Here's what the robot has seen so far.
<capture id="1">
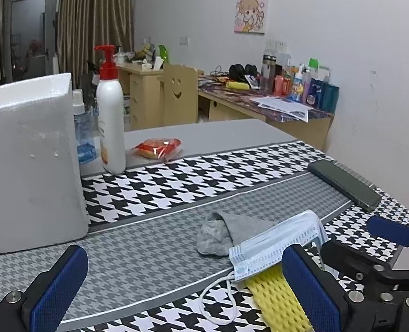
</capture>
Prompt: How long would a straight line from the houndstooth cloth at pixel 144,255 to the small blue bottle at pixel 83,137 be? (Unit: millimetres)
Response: 240

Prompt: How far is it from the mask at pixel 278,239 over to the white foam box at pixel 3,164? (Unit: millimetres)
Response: 250

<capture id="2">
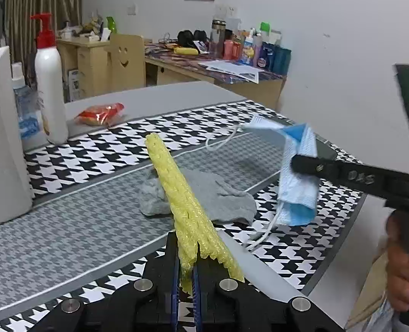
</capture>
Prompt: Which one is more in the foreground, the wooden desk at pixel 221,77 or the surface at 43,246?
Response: surface at 43,246

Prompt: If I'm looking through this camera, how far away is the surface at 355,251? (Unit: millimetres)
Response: 226

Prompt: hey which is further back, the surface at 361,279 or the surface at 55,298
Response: surface at 361,279

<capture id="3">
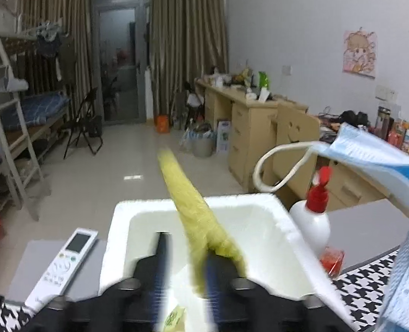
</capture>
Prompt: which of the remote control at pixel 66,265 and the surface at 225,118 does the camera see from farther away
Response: surface at 225,118

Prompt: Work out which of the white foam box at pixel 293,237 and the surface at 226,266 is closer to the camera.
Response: surface at 226,266

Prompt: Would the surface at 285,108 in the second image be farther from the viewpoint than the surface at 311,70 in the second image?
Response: yes

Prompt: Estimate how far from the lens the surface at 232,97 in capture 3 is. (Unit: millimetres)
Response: 1983

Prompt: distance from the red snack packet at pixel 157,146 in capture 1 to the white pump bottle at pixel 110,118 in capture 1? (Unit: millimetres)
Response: 113

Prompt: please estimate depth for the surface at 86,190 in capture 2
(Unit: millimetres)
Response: 241

